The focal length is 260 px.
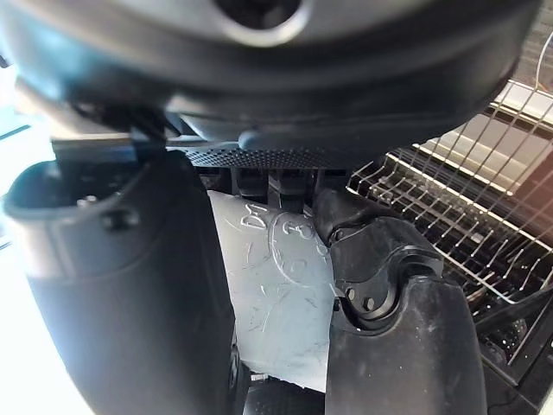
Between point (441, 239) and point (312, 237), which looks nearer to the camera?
point (312, 237)

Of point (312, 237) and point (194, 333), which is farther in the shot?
point (312, 237)

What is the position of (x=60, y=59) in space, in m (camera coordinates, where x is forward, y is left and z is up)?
(0.041, 0.035, 0.025)

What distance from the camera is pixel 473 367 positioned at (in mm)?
69

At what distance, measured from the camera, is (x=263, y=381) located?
0.315ft

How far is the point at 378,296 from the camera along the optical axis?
0.081 meters

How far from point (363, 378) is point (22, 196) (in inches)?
3.66

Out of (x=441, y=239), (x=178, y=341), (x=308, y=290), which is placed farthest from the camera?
(x=441, y=239)

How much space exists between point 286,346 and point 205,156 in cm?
6.4

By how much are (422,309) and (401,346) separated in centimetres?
1.2

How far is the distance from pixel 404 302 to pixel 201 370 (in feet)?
0.198

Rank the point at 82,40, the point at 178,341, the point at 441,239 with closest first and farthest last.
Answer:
the point at 82,40
the point at 178,341
the point at 441,239

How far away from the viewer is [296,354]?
8.5cm

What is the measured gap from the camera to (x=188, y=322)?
0.062m

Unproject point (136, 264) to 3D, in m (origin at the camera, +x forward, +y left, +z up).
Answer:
(0.051, 0.027, -0.009)

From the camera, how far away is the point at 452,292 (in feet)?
0.249

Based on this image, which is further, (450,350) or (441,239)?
(441,239)

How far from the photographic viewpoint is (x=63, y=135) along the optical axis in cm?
5.0

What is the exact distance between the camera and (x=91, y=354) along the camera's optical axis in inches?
2.18

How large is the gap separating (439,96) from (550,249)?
47.7 centimetres

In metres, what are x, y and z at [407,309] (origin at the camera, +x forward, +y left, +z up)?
(0.076, -0.038, -0.027)

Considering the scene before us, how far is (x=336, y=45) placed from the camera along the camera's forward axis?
0.134 ft

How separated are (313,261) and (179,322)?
49 mm
